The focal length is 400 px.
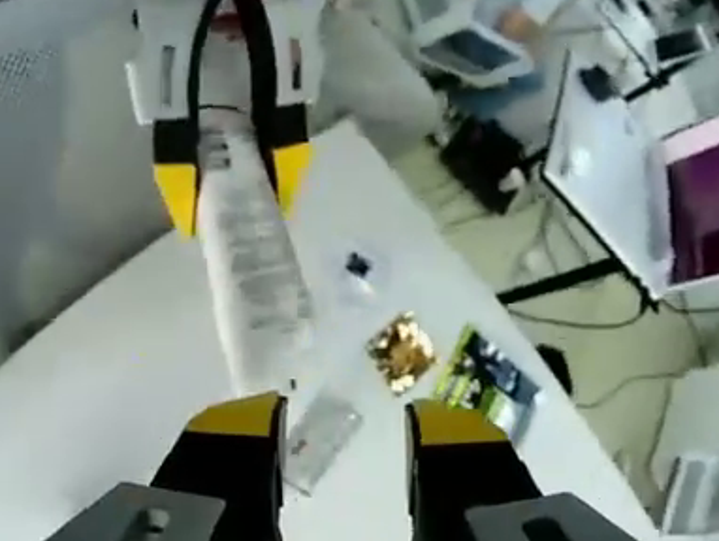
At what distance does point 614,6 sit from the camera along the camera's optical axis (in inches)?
35.35

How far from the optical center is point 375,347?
0.37 meters

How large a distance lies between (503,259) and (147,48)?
63.18 inches

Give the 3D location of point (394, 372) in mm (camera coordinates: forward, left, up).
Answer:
(372, -33, -97)

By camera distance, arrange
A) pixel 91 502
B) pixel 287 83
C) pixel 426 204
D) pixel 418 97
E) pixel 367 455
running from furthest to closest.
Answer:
1. pixel 426 204
2. pixel 418 97
3. pixel 367 455
4. pixel 91 502
5. pixel 287 83

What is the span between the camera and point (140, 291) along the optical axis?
0.926 feet

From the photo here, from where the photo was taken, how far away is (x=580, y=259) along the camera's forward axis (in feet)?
6.17

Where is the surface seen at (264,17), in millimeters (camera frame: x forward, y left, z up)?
(156, 45, 117)

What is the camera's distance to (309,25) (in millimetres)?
165

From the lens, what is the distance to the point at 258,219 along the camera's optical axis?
191 mm

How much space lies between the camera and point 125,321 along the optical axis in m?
0.27

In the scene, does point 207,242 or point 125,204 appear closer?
point 207,242

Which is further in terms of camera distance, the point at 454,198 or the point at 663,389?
the point at 663,389

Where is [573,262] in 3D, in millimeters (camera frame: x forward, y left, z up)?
(1837, -1087, 10)

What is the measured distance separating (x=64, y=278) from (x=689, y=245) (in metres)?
0.69

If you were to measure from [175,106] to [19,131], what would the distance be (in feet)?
0.46

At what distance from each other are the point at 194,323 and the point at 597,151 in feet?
1.64

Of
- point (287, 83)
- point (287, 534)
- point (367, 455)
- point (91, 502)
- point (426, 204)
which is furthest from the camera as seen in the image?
point (426, 204)

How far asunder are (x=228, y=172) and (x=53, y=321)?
0.660 ft

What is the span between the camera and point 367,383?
1.170ft

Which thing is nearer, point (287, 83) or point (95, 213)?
point (287, 83)

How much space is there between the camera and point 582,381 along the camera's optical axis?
1.71 m

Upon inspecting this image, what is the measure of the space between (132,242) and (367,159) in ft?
0.84
